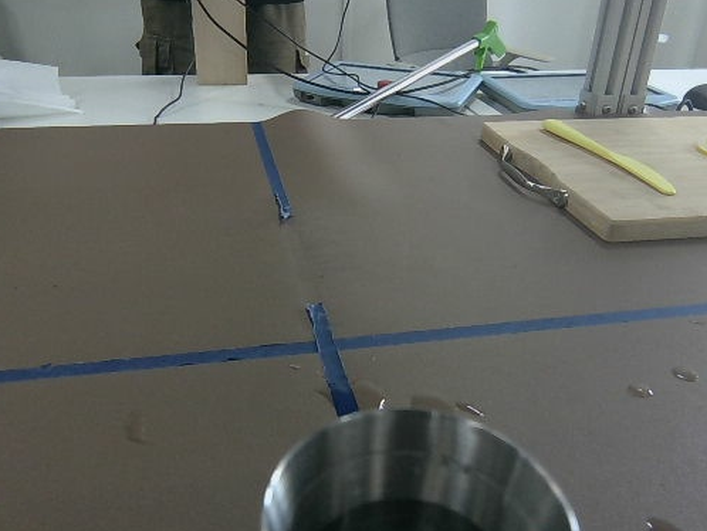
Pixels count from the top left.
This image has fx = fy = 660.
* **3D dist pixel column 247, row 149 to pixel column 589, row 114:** 38 cm
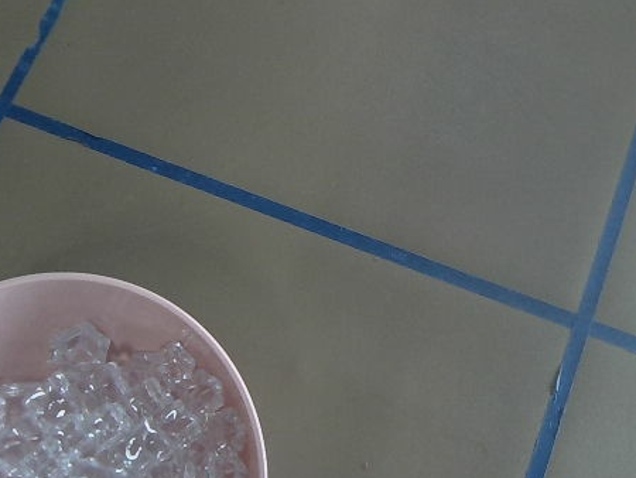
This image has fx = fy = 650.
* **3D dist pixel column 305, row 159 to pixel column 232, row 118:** 6 cm
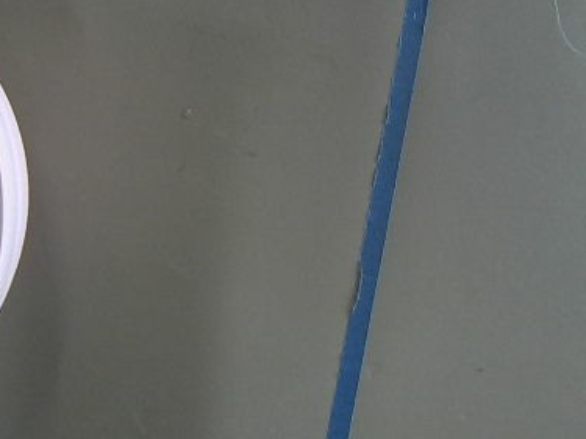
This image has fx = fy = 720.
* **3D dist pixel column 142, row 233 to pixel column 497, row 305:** 17 cm
